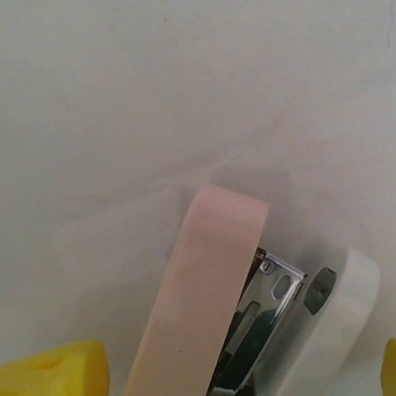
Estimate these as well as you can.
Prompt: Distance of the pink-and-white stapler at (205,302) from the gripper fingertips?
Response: 0.020 m

